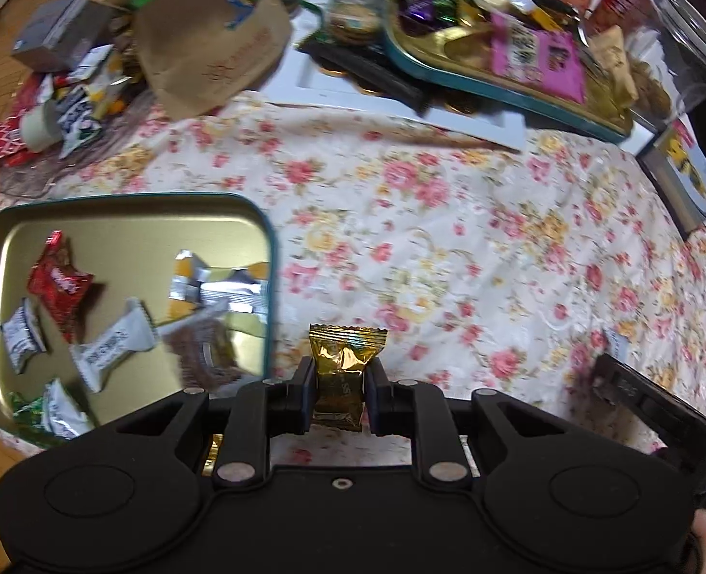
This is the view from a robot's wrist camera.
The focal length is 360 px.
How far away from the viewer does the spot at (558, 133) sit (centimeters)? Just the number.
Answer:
28.0
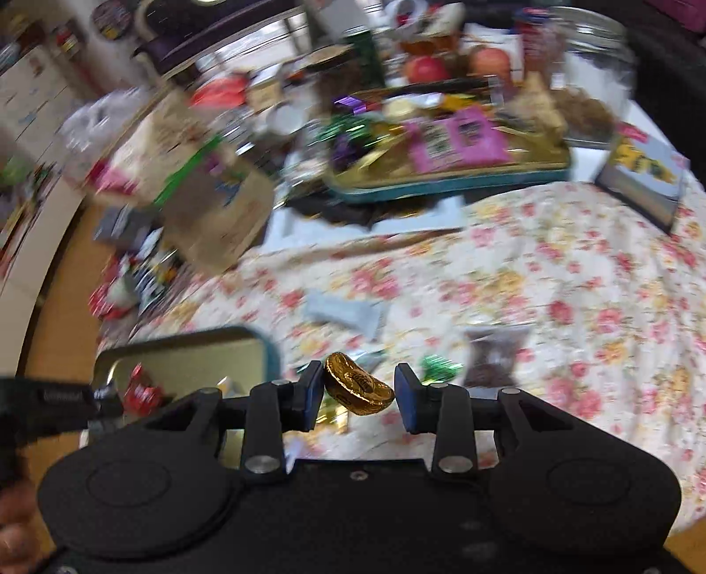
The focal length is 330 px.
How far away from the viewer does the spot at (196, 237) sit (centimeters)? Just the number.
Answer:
35.7
